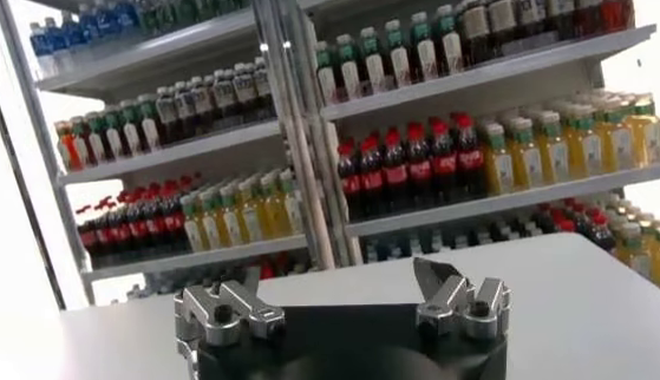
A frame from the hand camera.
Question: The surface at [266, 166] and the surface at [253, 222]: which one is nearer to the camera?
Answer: The surface at [253, 222] is in front.

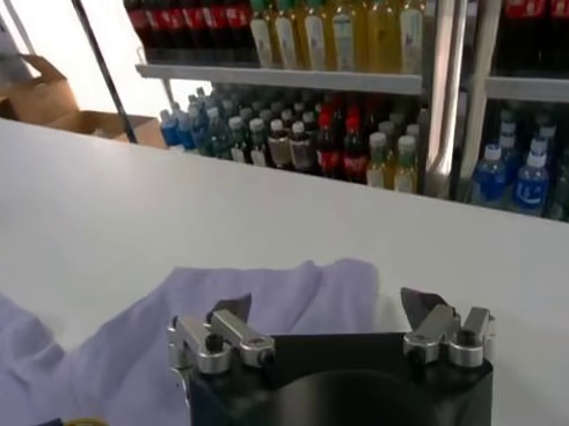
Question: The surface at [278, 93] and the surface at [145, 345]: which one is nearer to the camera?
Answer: The surface at [145, 345] is in front.

